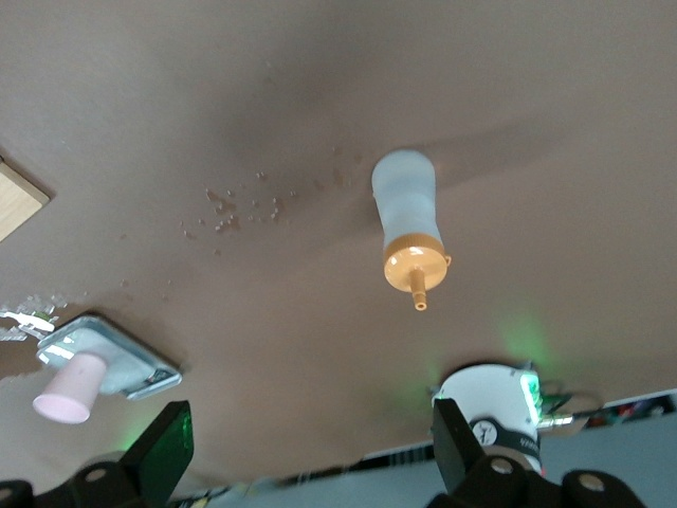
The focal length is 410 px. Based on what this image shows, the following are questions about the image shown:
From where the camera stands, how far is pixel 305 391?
77.7cm

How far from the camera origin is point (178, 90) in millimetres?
414

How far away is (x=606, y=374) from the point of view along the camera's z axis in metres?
0.70

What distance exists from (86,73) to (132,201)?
15.3 centimetres

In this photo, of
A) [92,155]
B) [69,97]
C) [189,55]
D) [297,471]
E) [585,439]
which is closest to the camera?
[189,55]

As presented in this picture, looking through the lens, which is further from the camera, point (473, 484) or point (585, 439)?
point (585, 439)

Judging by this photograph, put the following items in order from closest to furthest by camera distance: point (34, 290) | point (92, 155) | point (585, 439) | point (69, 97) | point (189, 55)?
point (189, 55) < point (69, 97) < point (92, 155) < point (34, 290) < point (585, 439)

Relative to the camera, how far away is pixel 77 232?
543 millimetres

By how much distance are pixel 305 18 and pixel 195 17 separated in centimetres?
10.1

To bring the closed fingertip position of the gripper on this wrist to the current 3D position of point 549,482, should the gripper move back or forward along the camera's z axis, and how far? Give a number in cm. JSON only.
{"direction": "back", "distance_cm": 5.8}

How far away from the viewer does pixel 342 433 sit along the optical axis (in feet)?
2.90

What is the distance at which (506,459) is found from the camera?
10.6cm

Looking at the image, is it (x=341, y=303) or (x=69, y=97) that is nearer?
(x=69, y=97)

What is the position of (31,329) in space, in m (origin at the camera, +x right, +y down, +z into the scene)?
(-0.524, 0.125, 0.686)

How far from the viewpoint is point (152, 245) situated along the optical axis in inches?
21.77

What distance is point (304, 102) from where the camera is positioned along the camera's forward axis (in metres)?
0.42

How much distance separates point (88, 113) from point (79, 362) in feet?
1.32

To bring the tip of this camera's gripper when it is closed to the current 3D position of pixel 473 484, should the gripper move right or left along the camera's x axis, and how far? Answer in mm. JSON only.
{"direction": "right", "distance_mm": 43}

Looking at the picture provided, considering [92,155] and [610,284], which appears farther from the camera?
[610,284]

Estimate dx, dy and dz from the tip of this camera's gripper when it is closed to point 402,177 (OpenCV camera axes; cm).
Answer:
(7.3, -13.9, 24.8)

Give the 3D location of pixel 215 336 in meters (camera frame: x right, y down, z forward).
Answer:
(-0.208, 0.133, 0.677)

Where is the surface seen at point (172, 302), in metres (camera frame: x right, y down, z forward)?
(-0.258, 0.071, 0.626)

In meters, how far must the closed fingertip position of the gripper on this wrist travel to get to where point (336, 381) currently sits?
0.61

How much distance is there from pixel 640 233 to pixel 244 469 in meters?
0.99

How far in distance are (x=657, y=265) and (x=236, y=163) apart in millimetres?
555

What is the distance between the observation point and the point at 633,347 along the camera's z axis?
651 mm

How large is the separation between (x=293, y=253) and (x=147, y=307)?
26.8 centimetres
